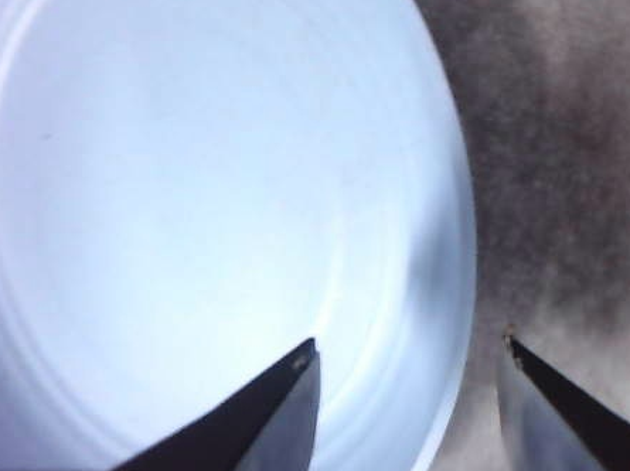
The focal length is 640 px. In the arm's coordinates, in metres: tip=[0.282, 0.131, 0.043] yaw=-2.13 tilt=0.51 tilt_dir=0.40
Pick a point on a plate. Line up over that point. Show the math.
Plate: at (160, 177)
Where the gripper would land: (447, 361)
Error right in the picture: about -0.080 m
Error up in the picture: about 0.039 m
Picture right, in the arm's axes = (cos(yaw), sin(yaw)) = (cos(-2.13), sin(-2.13)) = (-0.531, -0.848)
Picture up, in the arm's axes = (-sin(yaw), cos(yaw)) = (0.848, -0.531)
Move = error right * picture right + error up * picture up = -0.080 * (-0.531, -0.848) + 0.039 * (0.848, -0.531) = (0.076, 0.047) m
New position = tip + move = (0.282, 0.131) + (0.076, 0.047) = (0.358, 0.178) m
Length of the move = sqrt(0.076^2 + 0.047^2) = 0.089 m
Lined up before moving (within 0.02 m)? 0.089 >= 0.02, so no
